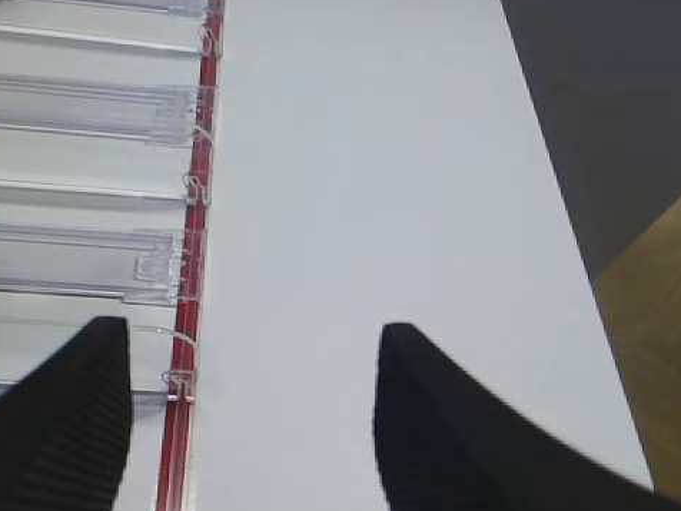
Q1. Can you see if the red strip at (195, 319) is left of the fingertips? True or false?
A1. True

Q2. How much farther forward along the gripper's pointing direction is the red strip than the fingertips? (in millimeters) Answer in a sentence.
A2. Measured along the approach axis, the fingertips are short of the red strip by 176 millimetres.

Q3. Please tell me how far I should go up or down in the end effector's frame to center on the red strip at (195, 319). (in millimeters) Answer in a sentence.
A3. The gripper's vertical error to the red strip at (195, 319), expressed in its own frame, is 96 millimetres down.

